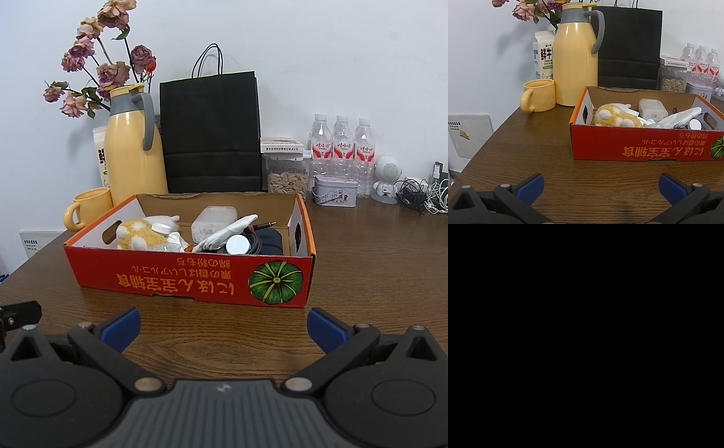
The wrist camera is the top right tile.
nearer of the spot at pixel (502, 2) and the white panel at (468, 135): spot at pixel (502, 2)
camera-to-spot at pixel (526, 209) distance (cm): 6.8
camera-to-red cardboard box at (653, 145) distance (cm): 28.0
